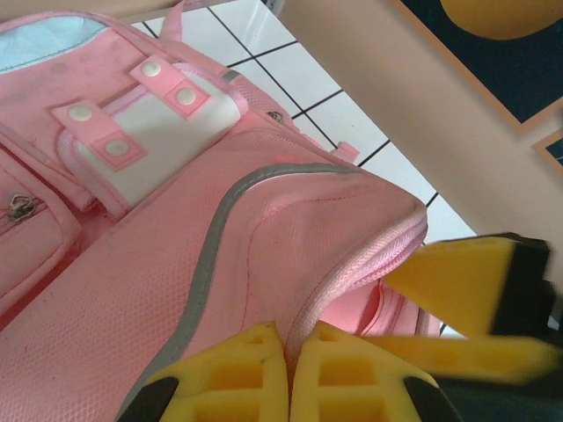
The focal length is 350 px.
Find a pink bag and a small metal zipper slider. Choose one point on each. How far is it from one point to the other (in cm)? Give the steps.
Pink bag: pixel (172, 220), depth ≈ 17.7 cm
Small metal zipper slider: pixel (22, 204), depth ≈ 19.0 cm
Difference in the image plane ≈ 8.8 cm
Depth difference = 19.0 − 17.7 = 1.3 cm
Straight-line distance = √(difference in the image plane² + depth difference²) = √(8.8² + 1.3²) = 8.9 cm
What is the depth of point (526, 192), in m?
0.471
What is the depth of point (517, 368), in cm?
7.8
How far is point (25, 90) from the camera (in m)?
0.222
